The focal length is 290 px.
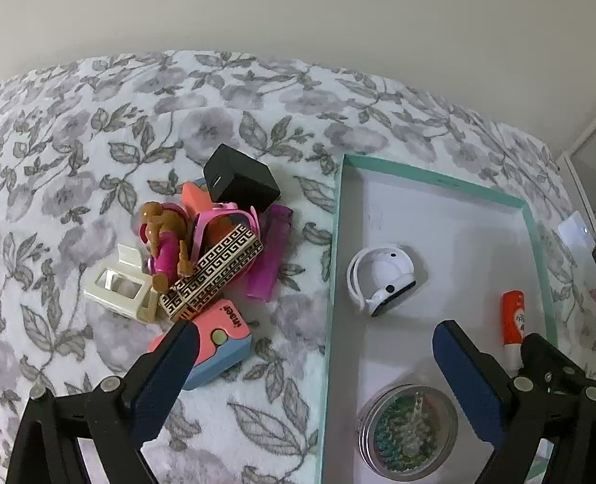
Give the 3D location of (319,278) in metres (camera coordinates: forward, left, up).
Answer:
(0.228, -0.016, -0.029)

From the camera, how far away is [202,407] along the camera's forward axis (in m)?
0.17

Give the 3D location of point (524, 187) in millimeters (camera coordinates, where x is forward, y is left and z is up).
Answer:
(319, -320, 78)

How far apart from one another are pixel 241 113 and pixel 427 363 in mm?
298

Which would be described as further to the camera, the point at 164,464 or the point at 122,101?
the point at 122,101

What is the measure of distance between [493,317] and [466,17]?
0.41m

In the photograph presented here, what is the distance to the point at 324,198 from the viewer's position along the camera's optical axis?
0.26m

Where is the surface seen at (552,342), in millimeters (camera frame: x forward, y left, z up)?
(193, -249, -100)

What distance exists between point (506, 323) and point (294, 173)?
0.806 feet

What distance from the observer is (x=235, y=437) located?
16.6 cm

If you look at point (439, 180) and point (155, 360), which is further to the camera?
point (439, 180)

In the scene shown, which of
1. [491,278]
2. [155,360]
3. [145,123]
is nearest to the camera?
[155,360]

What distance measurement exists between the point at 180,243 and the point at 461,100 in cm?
46.8

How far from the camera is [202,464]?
0.502 ft

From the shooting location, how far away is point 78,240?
21.4 cm

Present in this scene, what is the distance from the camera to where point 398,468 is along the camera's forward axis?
0.14m

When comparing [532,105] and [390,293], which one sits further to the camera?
[532,105]

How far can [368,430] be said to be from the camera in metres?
0.15

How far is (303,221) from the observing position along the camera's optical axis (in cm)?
25.0

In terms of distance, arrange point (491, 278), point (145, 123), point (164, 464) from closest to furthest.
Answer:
point (164, 464) → point (491, 278) → point (145, 123)

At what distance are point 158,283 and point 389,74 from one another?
42.7 cm

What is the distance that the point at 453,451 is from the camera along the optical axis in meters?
0.17

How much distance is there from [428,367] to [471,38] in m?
0.45
